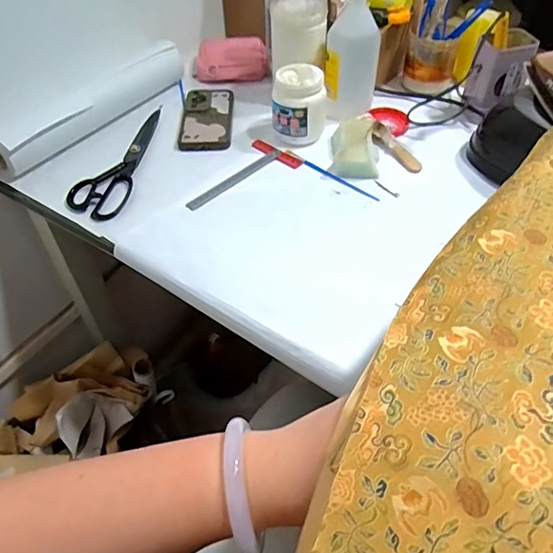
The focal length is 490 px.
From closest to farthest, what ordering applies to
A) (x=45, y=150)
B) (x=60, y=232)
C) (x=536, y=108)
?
(x=536, y=108) → (x=45, y=150) → (x=60, y=232)

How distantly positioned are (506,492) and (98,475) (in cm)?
24.2

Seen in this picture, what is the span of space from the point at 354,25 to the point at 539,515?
649 millimetres

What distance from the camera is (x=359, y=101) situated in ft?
2.46

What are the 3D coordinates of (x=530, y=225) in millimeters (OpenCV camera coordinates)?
(182, -37, 348)

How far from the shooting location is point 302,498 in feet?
0.91

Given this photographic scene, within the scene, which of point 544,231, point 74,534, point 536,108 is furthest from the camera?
point 536,108

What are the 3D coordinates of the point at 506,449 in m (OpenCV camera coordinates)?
(0.112, 0.084, 0.237)

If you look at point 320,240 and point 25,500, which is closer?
point 25,500

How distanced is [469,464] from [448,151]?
21.85 inches

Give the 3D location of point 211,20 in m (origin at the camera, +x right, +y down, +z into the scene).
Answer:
(-0.126, -0.498, 0.946)

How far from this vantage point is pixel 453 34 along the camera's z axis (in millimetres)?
762

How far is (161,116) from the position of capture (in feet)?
2.54

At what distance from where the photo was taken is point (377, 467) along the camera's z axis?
9.58 inches

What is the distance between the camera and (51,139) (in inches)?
27.46

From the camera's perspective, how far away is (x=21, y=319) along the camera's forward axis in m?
0.87

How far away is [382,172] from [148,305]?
59.1cm

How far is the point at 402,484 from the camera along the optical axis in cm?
23.7

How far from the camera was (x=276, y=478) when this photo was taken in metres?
0.28

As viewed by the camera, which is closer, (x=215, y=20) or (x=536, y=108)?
(x=536, y=108)

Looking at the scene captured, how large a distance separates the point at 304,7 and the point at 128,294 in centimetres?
62.2

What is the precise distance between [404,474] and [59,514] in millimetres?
208
